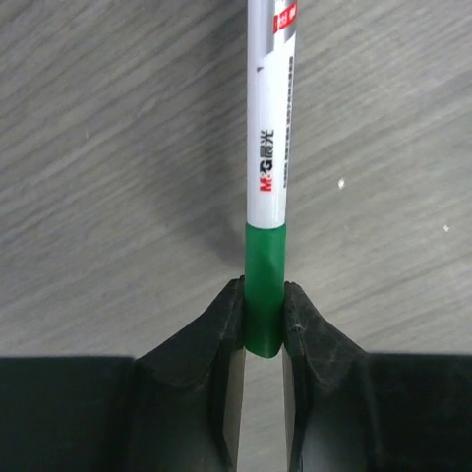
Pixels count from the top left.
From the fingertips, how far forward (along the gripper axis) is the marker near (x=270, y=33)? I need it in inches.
0.3 in
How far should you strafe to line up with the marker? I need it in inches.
0.1 in right
